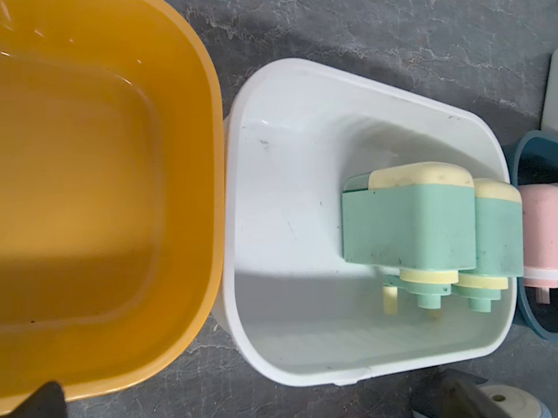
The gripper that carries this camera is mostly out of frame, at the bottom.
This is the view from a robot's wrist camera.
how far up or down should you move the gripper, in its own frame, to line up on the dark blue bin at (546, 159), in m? Down by 0.056 metres
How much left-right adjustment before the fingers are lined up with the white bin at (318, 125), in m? Right by 0.051 metres
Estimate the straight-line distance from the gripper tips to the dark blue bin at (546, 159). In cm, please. 42.5 centimetres
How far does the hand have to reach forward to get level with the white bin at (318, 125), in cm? 20.8 centimetres
